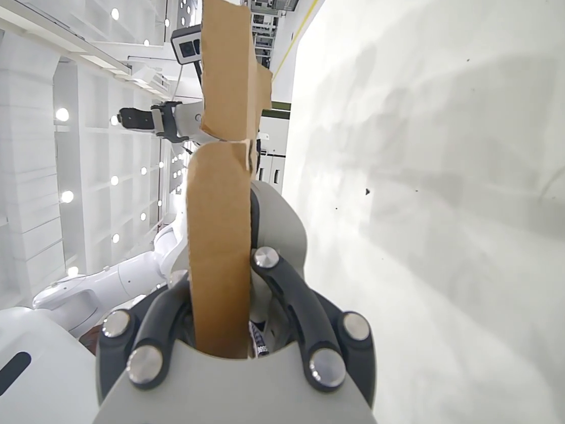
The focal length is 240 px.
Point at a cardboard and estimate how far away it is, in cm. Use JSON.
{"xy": [236, 86], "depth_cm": 9.1}
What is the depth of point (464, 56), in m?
0.151
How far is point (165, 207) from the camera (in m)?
7.223
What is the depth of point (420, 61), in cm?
19.4
